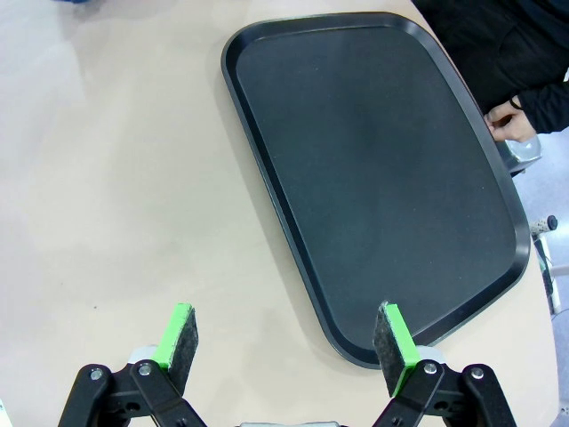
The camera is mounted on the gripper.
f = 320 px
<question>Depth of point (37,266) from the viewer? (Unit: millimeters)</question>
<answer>about 215 mm</answer>
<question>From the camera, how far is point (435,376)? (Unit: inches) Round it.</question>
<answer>about 3 in</answer>
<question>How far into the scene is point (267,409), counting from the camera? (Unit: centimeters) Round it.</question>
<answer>about 22 cm</answer>
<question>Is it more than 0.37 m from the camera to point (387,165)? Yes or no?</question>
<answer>no</answer>
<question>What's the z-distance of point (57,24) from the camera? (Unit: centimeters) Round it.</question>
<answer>about 26 cm</answer>
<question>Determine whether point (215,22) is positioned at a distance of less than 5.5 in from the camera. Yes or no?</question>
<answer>no</answer>
